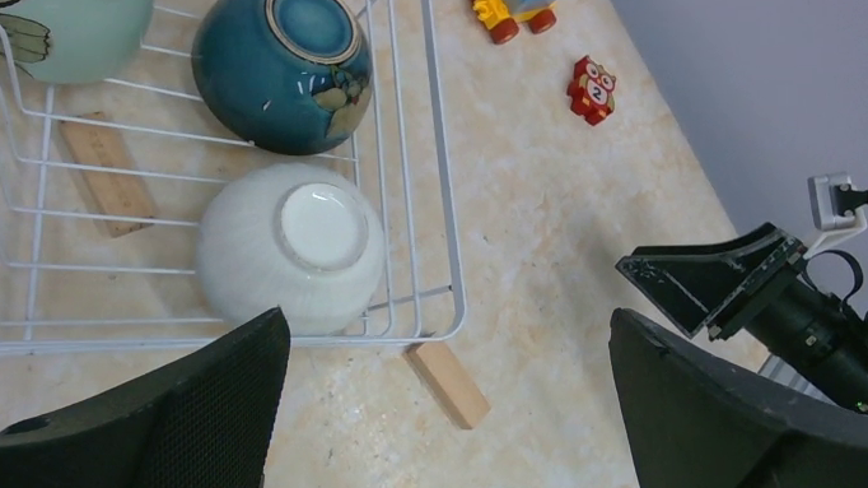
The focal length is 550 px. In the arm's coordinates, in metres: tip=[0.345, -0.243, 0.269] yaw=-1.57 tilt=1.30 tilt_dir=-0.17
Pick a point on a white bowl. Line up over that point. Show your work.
White bowl: pixel (292, 237)
Where the gripper would land: (253, 408)
Offset right in the picture ≈ -0.009 m, ignoring height (the point only appears right of the landing spot because of the viewpoint)
Offset up in the picture ≈ 0.080 m
Picture right, in the arm's axes = (cos(yaw), sin(yaw)) = (cos(-1.57), sin(-1.57)) = (0.001, -1.000)
Picture up, in the arm's axes = (-sin(yaw), cos(yaw)) = (1.000, 0.001)
Move = offset right · picture right + offset up · picture up = -0.009 · (0.001, -1.000) + 0.080 · (1.000, 0.001) = (0.080, 0.009) m
New position = tip + move = (0.345, -0.243) + (0.080, 0.009) = (0.425, -0.234) m
Length of the move = √(0.080² + 0.009²) = 0.081 m
Lined up to begin with (within 0.02 m)? 0.081 ≥ 0.02, so no
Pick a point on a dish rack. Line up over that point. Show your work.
Dish rack: pixel (33, 288)
Where the gripper would land: (253, 408)
Offset right in the picture ≈ -0.129 m
Offset up in the picture ≈ 0.056 m
Picture right, in the arm's axes = (cos(yaw), sin(yaw)) = (cos(-1.57), sin(-1.57)) = (0.001, -1.000)
Picture up, in the arm's axes = (-sin(yaw), cos(yaw)) = (1.000, 0.001)
Move = offset right · picture right + offset up · picture up = -0.129 · (0.001, -1.000) + 0.056 · (1.000, 0.001) = (0.056, 0.129) m
New position = tip + move = (0.345, -0.243) + (0.056, 0.129) = (0.401, -0.114) m
Length of the move = √(0.056² + 0.129²) = 0.141 m
Lined up to begin with (within 0.02 m)? 0.141 ≥ 0.02, so no
